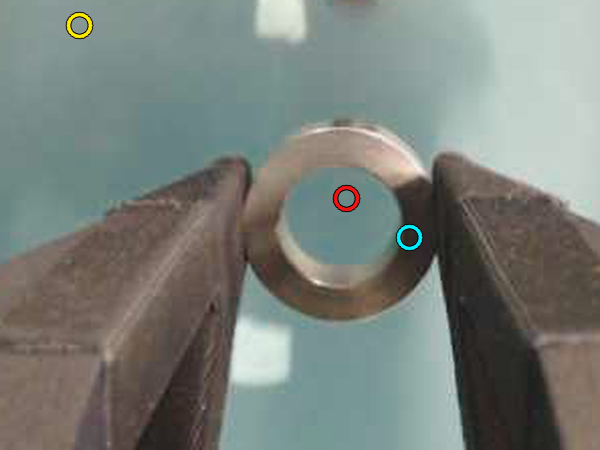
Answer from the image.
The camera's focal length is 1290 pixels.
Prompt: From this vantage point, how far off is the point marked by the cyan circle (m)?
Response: 0.160

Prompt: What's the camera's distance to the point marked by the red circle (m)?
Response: 0.278

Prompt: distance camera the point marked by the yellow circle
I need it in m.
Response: 0.292

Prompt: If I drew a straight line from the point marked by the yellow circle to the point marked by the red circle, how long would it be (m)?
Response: 0.073

